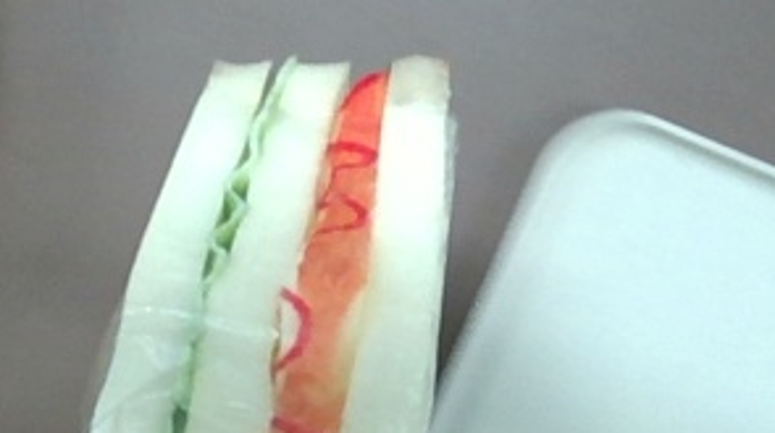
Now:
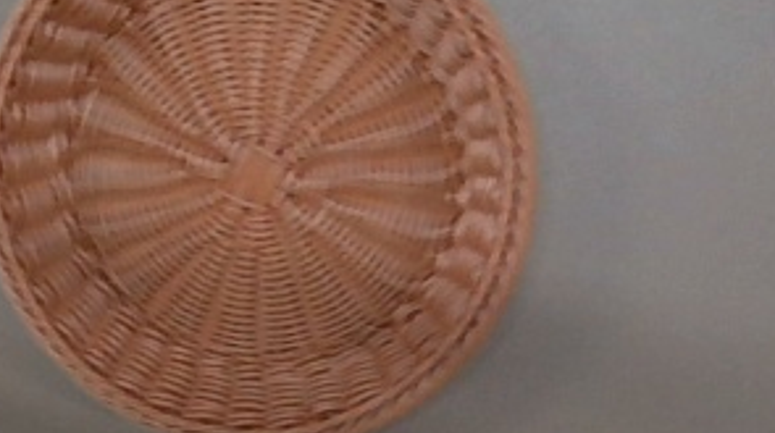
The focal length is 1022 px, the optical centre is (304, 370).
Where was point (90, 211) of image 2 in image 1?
out of view
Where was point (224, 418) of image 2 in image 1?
out of view
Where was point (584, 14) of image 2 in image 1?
out of view
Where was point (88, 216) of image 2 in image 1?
out of view
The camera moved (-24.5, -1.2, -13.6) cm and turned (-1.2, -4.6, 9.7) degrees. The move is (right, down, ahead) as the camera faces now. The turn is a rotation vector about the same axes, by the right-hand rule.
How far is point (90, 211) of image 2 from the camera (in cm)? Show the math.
In image 1: out of view, so can't triangulate
Depth by eye ≈ 58.3 cm
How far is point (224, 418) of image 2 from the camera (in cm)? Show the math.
In image 1: out of view, so can't triangulate
Depth by eye ≈ 57.5 cm
